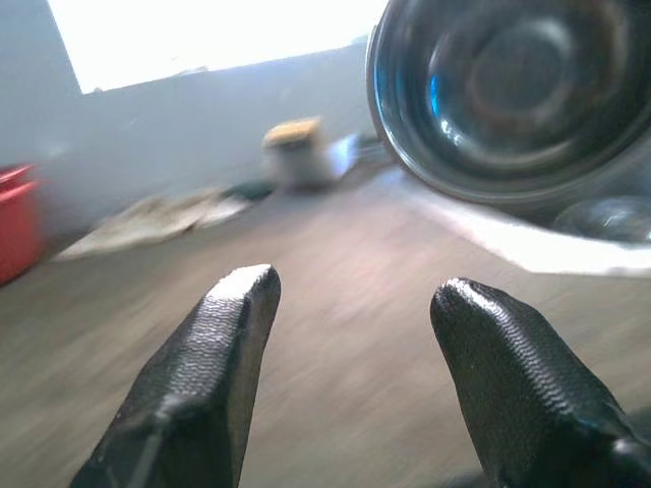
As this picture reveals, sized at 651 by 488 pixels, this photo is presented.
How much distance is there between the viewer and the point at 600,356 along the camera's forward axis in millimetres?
175

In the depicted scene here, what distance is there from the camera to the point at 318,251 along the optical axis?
367mm

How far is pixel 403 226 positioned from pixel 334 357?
0.611ft

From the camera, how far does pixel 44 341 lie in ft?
1.07

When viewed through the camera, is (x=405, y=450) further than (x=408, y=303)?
No

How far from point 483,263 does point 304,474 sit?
0.590ft

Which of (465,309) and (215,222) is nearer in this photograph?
(465,309)

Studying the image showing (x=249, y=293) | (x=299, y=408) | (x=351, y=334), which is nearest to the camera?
(x=249, y=293)

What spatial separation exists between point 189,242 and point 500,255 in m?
0.35

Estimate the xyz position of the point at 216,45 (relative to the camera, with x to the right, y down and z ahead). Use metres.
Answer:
(-0.207, -0.363, 0.751)

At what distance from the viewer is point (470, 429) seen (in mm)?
82

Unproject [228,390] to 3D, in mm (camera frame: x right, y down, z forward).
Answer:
(-15, 22, 61)

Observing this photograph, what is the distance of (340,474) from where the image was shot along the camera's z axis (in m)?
0.15

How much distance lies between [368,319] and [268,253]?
0.18 m

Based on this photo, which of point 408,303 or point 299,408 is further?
point 408,303

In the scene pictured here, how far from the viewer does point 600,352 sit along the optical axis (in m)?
0.18

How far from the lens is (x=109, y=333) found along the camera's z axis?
311 mm

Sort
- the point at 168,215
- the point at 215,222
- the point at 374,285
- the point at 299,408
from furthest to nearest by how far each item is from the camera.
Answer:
1. the point at 168,215
2. the point at 215,222
3. the point at 374,285
4. the point at 299,408

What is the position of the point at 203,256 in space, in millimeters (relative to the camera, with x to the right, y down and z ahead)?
(-131, 14, 431)

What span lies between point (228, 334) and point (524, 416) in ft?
0.16

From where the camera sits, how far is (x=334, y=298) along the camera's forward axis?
0.28 m

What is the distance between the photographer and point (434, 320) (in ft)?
0.34

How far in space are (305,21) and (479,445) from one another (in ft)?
2.88
